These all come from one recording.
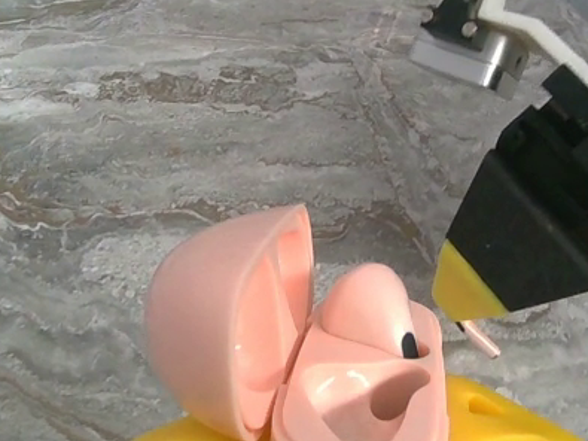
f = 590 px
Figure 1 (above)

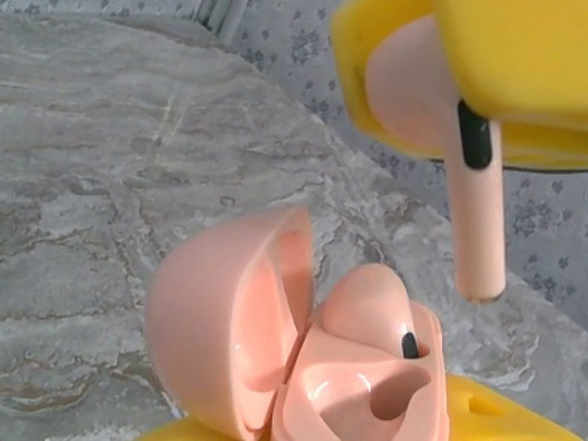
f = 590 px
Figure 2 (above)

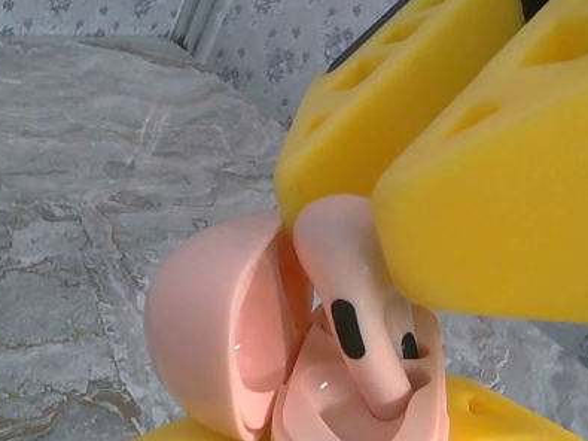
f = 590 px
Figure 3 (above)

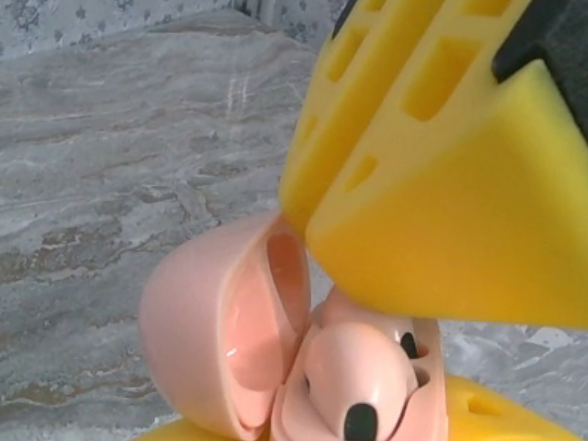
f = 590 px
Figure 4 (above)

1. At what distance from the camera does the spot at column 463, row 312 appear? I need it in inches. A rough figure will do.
approximately 3 in
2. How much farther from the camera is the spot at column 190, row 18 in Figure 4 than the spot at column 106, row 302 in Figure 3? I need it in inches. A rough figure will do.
13 in
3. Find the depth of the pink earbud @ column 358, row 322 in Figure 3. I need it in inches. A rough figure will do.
approximately 3 in
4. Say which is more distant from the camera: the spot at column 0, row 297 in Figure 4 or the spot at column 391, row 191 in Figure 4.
the spot at column 0, row 297 in Figure 4
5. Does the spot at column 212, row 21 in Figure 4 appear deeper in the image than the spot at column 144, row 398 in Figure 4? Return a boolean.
true
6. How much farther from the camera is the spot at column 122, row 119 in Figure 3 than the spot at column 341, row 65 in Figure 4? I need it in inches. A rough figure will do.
17 in
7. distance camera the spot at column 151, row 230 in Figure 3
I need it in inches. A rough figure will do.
approximately 17 in
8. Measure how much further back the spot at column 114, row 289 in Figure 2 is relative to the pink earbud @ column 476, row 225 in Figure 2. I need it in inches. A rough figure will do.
approximately 11 in
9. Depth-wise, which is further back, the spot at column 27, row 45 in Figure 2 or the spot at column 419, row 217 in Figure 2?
the spot at column 419, row 217 in Figure 2
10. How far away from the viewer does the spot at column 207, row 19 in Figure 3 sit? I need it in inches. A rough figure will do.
approximately 31 in
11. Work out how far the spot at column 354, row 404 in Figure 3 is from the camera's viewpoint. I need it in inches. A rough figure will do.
approximately 3 in
